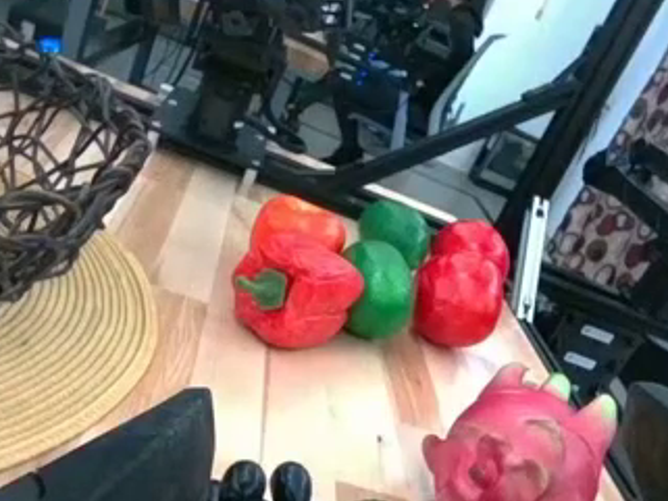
How far back from the lens is point x=163, y=219? Roughly is fine.
~576 mm
Point x=556, y=258 is how far from point x=433, y=292? Roughly is fine.
~3076 mm
Q: distance between point x=186, y=113 and point x=398, y=94? Roughly is fine.
~2621 mm
What is the distance between the camera and point x=390, y=300? Roughly is fine.
~508 mm
What's the distance between point x=390, y=300 and point x=269, y=360? Roughly is fine.
~109 mm
